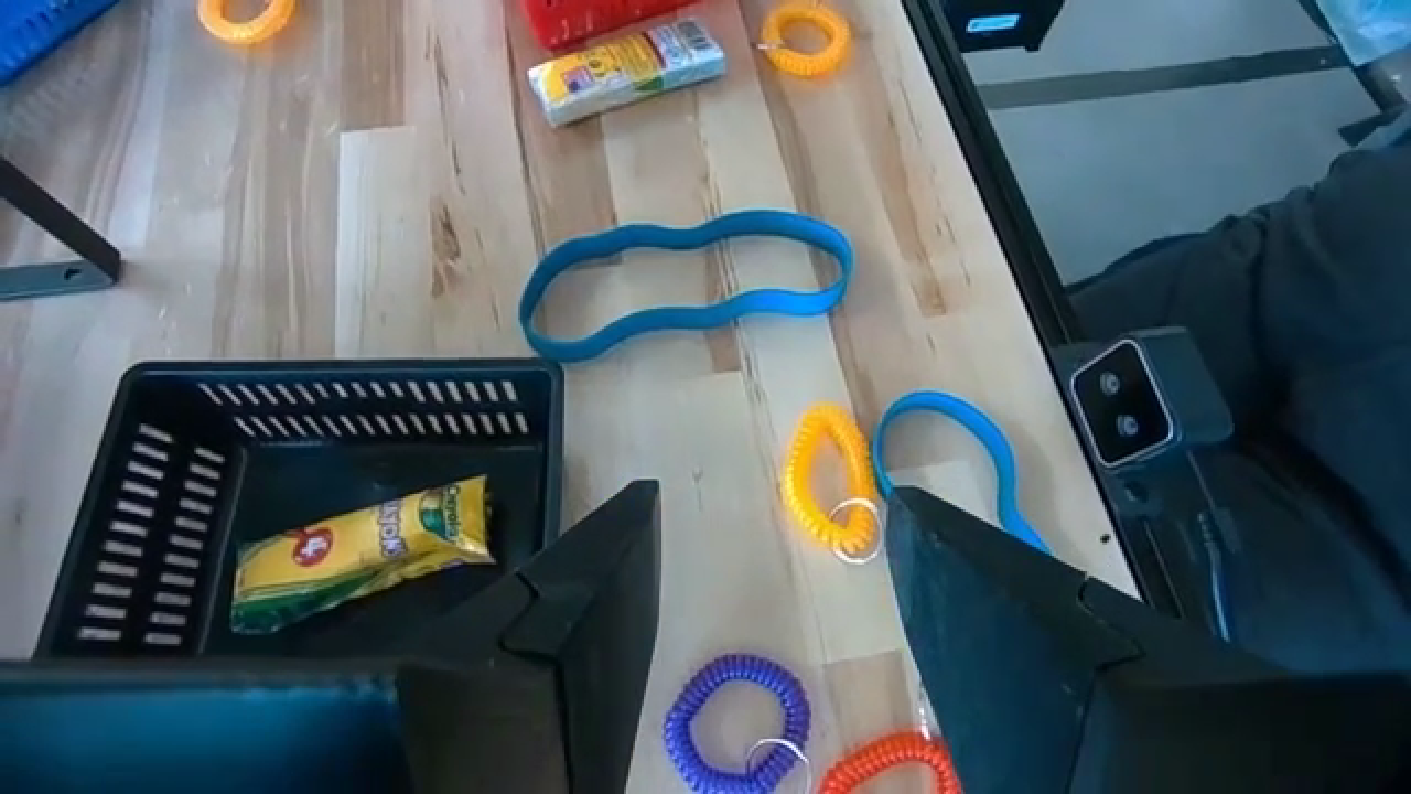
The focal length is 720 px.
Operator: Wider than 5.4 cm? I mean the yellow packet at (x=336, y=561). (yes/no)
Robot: No
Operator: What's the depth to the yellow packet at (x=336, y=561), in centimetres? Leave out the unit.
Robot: 25.2
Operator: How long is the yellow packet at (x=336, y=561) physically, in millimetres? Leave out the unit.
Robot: 92
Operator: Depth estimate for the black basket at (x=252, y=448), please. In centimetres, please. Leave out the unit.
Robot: 29.1
